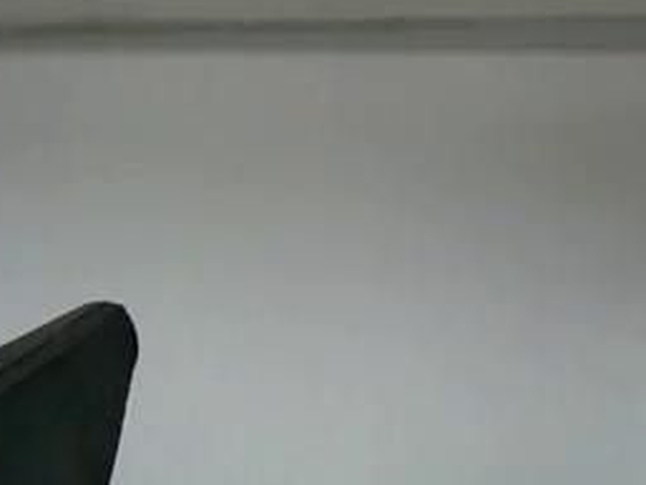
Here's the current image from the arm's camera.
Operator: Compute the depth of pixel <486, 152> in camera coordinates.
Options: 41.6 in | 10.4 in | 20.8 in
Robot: 20.8 in
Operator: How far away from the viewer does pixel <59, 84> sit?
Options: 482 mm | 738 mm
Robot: 738 mm
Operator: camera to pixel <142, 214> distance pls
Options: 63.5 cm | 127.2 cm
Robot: 63.5 cm
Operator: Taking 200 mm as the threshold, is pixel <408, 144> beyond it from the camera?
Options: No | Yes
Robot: Yes
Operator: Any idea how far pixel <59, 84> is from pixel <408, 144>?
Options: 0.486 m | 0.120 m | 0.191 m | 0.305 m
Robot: 0.305 m
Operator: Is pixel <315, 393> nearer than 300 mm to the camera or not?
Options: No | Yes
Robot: No
